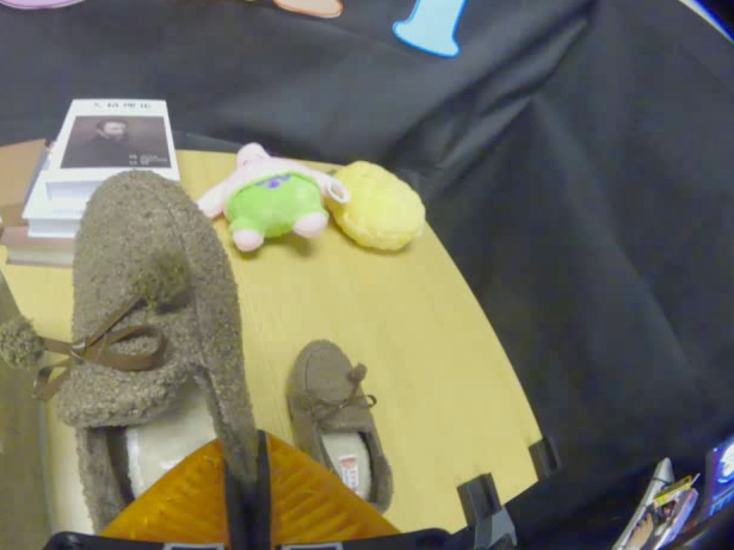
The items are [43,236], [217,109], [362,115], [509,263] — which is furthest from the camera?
[509,263]

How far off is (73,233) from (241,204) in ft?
0.74

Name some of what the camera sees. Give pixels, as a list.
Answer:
- fuzzy brown shoe (148,310)

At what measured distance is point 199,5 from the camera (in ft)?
1.74

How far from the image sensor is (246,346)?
433 mm

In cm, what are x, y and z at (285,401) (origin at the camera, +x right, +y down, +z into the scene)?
(-8.3, 15.9, 40.2)

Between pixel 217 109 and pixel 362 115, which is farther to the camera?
pixel 362 115

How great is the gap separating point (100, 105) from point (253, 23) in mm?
359

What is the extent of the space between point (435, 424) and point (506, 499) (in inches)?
6.91

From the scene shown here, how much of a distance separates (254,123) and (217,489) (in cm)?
86.9

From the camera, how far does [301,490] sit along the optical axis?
98mm

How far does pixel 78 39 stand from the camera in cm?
47.5

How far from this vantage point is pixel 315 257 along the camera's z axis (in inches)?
23.28

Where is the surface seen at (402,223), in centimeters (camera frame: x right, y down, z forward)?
(6.0, -9.4, 63.1)

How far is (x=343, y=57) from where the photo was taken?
0.73 meters

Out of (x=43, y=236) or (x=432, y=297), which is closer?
(x=43, y=236)

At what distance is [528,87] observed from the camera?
0.94 meters

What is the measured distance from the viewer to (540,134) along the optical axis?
98.3 cm
